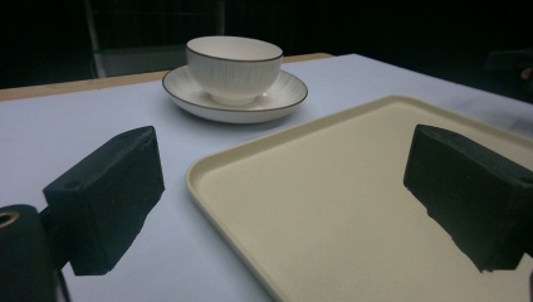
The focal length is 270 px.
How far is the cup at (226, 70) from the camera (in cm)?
30.6
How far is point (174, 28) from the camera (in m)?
1.880
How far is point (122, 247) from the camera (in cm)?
7.1
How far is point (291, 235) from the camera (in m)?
0.185
